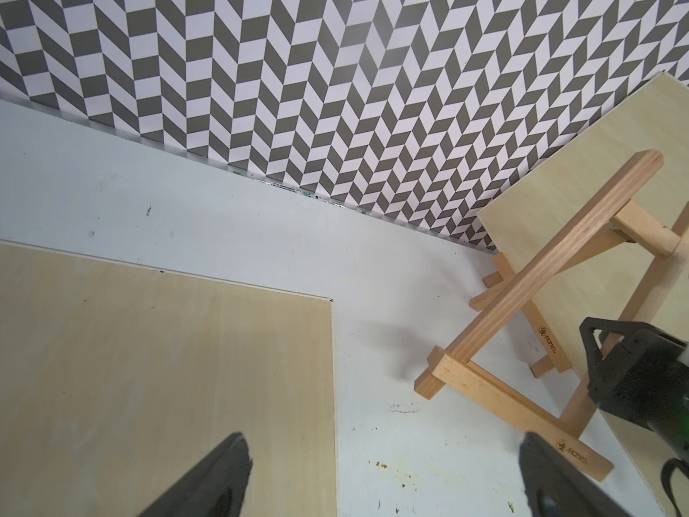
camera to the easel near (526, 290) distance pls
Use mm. approximately 251 mm
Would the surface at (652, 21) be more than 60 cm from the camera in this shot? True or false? false
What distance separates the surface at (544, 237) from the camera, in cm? approximately 43.7 cm
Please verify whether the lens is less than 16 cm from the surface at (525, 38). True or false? false
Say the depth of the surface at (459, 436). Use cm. approximately 30.1 cm
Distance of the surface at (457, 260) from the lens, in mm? approximately 533 mm
